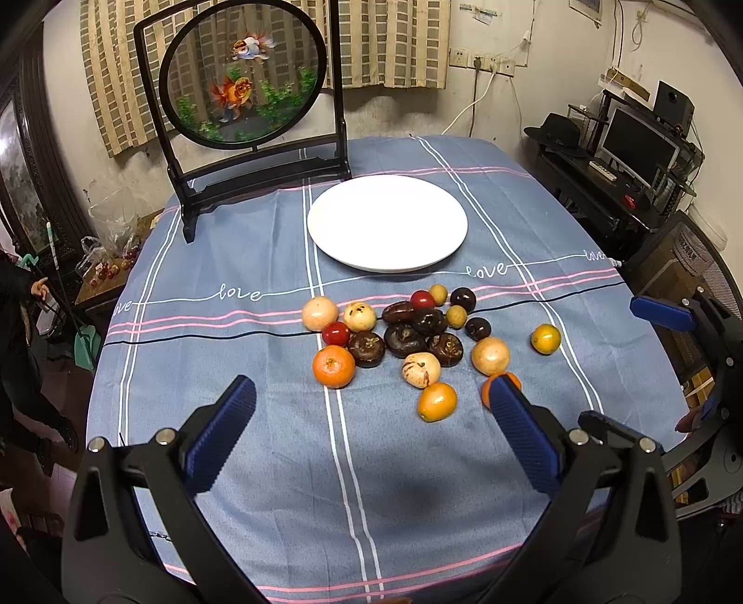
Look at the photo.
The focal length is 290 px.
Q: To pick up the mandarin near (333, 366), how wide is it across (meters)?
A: Somewhere near 0.045 meters.
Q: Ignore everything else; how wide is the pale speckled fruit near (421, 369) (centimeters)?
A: I'd put it at 4.2 centimeters.
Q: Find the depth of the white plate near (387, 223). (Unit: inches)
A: Approximately 18.5 inches.
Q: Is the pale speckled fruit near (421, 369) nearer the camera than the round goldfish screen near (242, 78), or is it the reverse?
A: The pale speckled fruit, by the look of it.
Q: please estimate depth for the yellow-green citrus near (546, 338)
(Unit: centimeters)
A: It's 30.1 centimeters away.
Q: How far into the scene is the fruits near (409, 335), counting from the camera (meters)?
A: I'd estimate 0.325 meters.
